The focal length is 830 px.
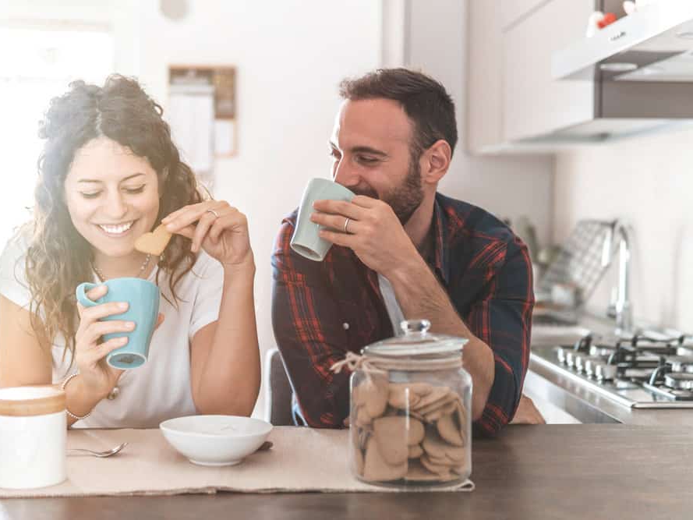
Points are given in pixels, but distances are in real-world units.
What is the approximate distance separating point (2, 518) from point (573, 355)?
1566 millimetres

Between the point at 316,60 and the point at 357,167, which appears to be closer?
the point at 357,167

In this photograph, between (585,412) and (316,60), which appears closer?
(585,412)

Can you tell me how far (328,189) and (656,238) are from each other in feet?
5.92

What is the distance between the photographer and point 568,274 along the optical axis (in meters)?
3.28

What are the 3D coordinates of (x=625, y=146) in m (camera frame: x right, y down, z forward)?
(0.99, -0.40, 2.93)

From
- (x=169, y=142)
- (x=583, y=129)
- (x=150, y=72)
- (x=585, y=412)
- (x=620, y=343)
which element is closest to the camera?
(x=169, y=142)

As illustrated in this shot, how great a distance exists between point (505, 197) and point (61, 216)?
2.50m

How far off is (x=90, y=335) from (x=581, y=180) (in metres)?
2.66

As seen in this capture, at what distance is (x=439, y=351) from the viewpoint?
95cm

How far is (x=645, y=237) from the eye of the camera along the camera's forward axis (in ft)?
9.09

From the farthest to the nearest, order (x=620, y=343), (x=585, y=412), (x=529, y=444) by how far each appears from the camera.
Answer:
(x=620, y=343) → (x=585, y=412) → (x=529, y=444)

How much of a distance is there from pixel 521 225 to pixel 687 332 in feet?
3.93

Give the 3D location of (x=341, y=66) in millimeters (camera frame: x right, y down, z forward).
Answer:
(-20, -843, 3615)

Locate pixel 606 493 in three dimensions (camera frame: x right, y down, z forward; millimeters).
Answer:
(306, 275, 975)

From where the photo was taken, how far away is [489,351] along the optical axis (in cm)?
136

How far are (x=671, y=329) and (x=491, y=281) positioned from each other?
4.02 feet

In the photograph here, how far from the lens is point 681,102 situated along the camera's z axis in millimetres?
2246

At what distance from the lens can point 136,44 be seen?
356 centimetres

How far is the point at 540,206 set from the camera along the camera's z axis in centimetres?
368

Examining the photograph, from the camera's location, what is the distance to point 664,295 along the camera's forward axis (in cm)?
263

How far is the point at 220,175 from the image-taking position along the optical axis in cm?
357

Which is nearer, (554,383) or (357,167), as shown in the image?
(357,167)
